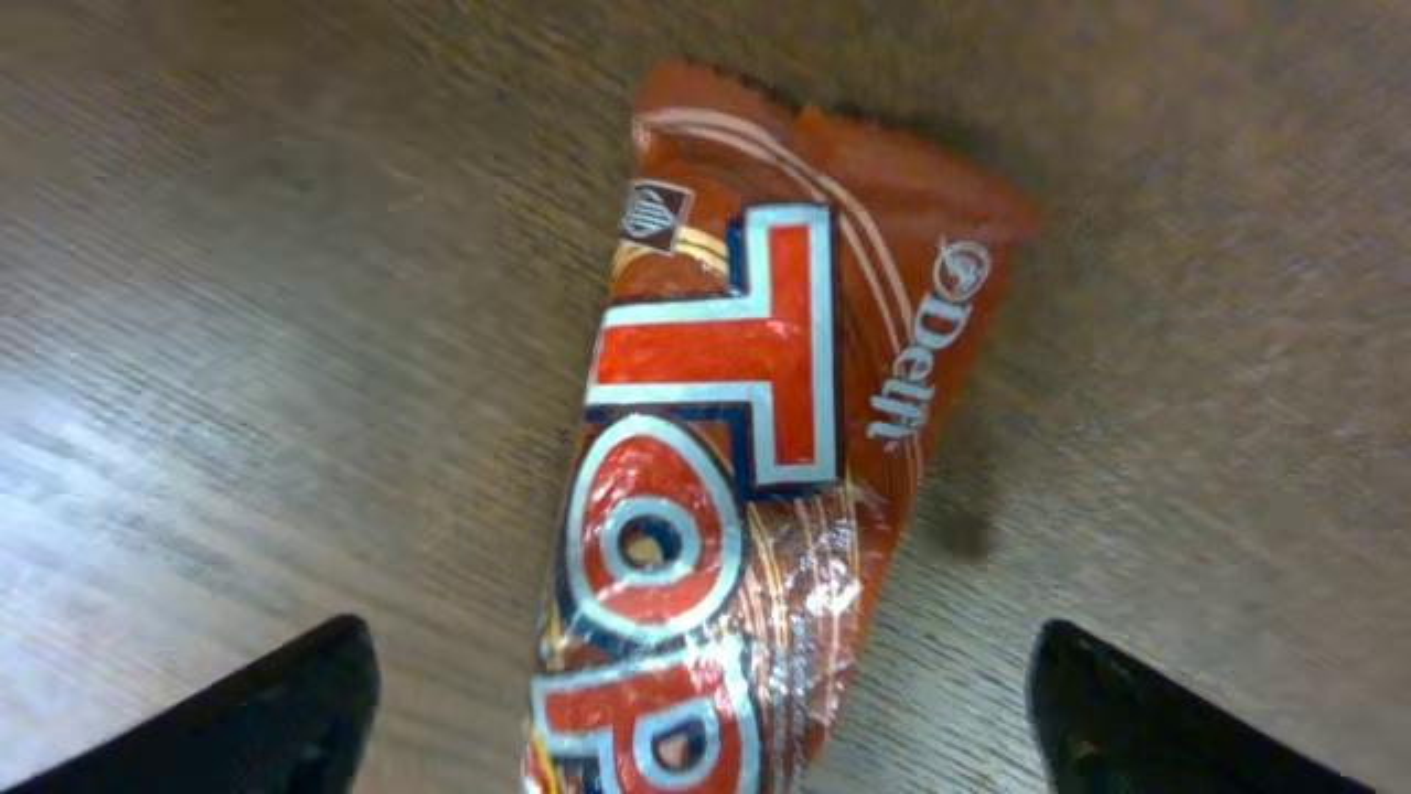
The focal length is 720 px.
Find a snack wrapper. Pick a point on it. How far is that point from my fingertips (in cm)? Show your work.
Where the fingertips would meet: pixel (697, 657), depth ≈ 9.5 cm
Snack wrapper: pixel (810, 261), depth ≈ 9.1 cm
Ahead = object depth − fingertip depth = 9.1 − 9.5 = -0.4 cm
Right of the fingertips ≈ 1.4 cm
Down from the fingertips ≈ -5.2 cm
Total distance = √(ahead² + right² + down²) = √((-0.4)² + 1.4² + (-5.2)²) = 5.4 cm
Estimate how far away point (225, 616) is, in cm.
12.3
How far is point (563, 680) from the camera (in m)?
0.100
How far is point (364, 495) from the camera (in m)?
0.117
